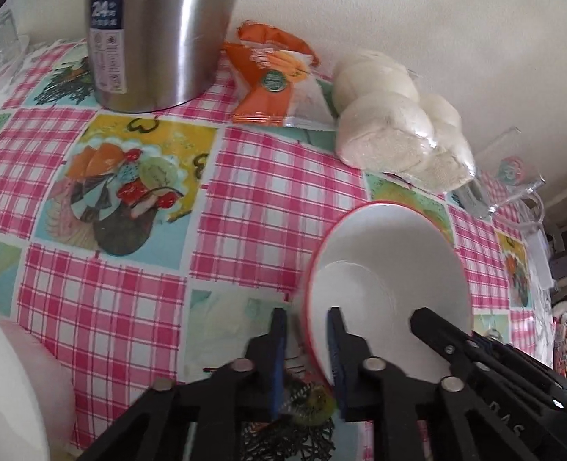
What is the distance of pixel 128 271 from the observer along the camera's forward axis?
0.431ft

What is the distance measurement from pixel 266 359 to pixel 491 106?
0.46 metres

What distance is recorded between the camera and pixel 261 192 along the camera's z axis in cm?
17.8

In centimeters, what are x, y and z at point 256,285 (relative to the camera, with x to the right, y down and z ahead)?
(-1.7, 3.3, 15.3)

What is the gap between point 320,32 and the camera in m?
0.24

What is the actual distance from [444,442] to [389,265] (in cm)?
12.6

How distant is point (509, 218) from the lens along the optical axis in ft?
1.03

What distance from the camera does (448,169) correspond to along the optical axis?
7.77 inches

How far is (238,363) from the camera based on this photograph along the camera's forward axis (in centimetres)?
7.7

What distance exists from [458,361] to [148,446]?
13.5 cm

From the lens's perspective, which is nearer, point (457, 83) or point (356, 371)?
point (356, 371)

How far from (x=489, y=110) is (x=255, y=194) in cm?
39.9

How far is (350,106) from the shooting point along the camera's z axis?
18.4 cm

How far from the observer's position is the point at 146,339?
4.75 inches

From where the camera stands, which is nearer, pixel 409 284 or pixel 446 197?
pixel 409 284

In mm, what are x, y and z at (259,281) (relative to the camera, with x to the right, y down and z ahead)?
(-15, 30, 154)

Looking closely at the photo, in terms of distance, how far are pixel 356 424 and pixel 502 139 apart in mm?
322

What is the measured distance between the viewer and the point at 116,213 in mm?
141

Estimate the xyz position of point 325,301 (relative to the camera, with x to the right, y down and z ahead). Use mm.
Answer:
(25, 43, 153)

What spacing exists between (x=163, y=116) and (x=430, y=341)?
248 mm

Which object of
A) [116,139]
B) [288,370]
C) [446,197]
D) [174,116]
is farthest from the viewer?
[446,197]

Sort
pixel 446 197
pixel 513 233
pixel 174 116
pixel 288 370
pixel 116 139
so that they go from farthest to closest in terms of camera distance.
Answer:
pixel 513 233
pixel 446 197
pixel 174 116
pixel 116 139
pixel 288 370

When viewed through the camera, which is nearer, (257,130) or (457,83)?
(257,130)
